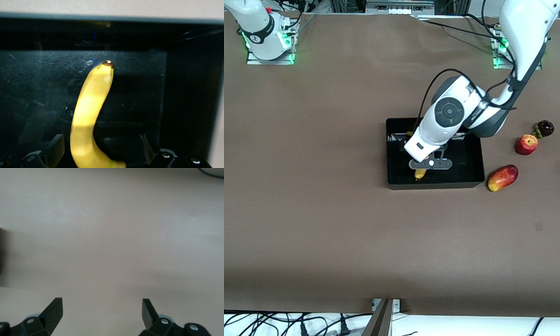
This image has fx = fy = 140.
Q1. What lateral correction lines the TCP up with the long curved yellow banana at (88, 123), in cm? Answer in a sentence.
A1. I'd say 2.4 cm to the left.

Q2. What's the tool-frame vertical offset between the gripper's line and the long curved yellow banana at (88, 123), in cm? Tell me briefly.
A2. Just 0.7 cm up.

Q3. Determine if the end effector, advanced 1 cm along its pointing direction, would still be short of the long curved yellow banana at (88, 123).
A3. yep

